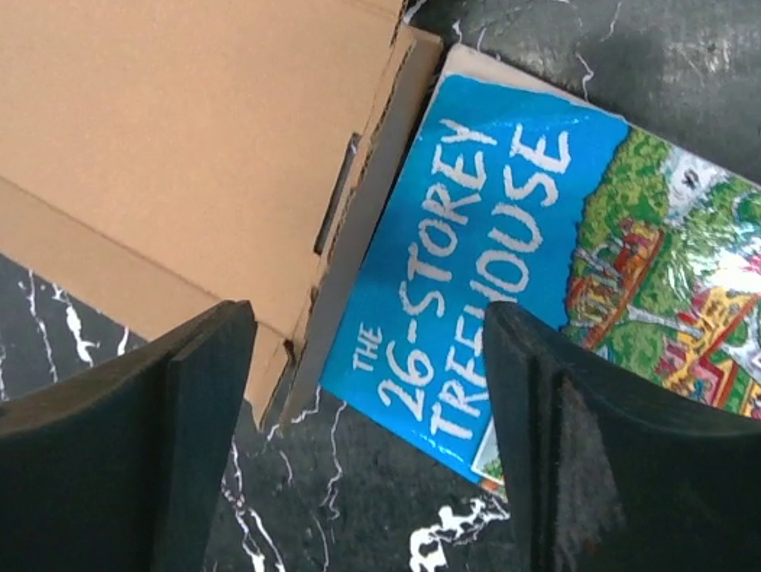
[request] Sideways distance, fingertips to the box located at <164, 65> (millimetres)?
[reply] Left by 81 mm.
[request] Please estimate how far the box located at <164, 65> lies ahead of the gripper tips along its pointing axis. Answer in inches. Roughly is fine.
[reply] 5 in.
